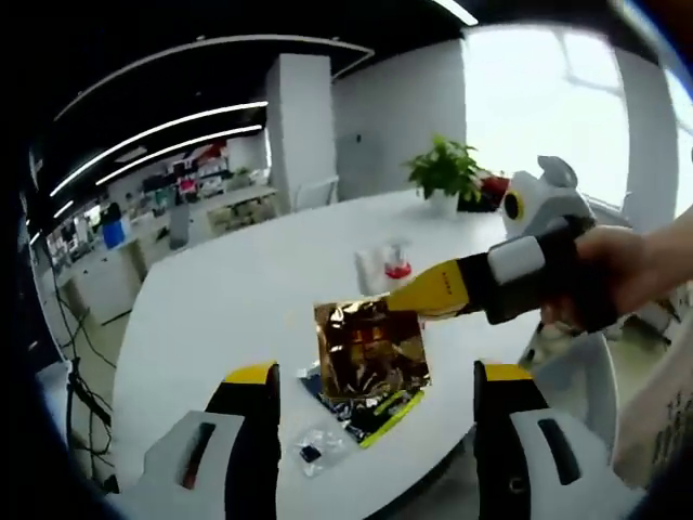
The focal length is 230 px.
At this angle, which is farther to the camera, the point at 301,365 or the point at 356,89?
the point at 356,89

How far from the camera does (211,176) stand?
362.5 cm

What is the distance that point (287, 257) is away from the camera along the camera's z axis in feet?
2.278

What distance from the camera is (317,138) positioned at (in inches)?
97.75

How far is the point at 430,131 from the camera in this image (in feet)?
7.289

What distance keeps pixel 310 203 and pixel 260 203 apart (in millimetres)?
2718

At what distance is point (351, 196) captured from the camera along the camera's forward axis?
3541 mm

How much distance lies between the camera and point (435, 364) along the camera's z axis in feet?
1.078

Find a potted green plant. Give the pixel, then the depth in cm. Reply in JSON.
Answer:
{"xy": [444, 173], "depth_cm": 91.7}

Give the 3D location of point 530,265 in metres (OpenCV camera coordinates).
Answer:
(0.089, -0.001, 0.105)

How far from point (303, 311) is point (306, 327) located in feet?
0.171

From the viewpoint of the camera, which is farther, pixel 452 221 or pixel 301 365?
pixel 452 221

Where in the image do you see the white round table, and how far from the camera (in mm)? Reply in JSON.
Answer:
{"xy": [238, 303], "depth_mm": 482}

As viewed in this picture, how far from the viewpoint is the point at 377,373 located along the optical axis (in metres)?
0.123

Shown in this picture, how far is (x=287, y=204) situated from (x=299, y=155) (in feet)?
2.048

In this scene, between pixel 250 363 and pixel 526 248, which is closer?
pixel 526 248

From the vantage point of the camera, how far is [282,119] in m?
2.087

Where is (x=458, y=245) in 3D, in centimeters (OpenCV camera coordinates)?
(29.7, -7.2, 72.6)

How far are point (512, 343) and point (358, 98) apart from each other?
348.7 centimetres

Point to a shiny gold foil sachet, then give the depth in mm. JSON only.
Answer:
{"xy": [368, 349], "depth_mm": 129}
